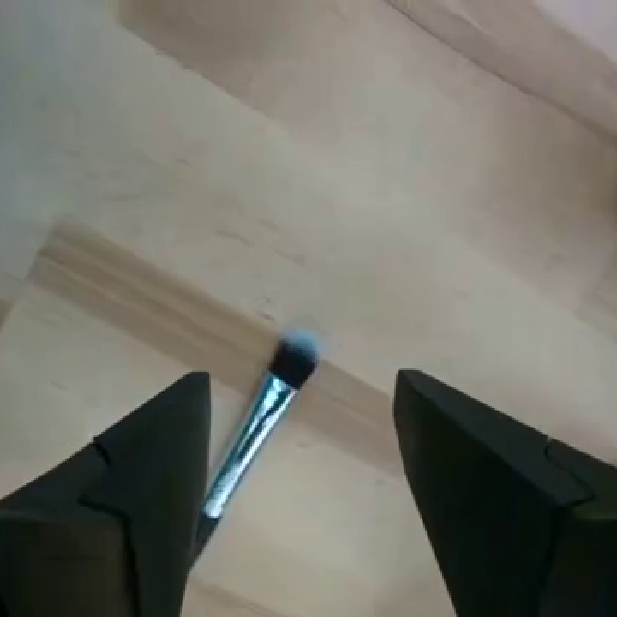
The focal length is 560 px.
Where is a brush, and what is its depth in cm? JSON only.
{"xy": [293, 362], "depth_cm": 14.5}
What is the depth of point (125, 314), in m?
0.140
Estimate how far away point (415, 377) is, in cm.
10.1
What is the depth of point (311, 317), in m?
0.145
